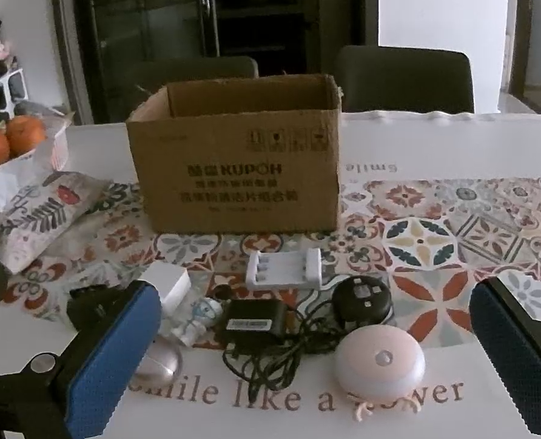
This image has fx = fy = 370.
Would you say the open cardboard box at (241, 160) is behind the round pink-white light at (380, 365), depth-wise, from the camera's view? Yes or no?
Yes
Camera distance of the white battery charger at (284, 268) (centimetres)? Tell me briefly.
Roughly 37.9 cm from the viewpoint.
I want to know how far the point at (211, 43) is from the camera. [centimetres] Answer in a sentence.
The point at (211, 43) sits about 156.1 cm away.
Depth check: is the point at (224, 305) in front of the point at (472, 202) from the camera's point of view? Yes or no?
Yes
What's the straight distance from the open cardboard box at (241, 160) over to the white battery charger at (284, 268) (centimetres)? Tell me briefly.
About 11.7 cm.
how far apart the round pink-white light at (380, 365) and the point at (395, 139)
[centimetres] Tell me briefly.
48.1 cm
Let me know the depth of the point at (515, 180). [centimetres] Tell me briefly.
Approximately 47.7 cm.
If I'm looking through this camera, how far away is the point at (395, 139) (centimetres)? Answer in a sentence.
I'd say 63.3 cm.
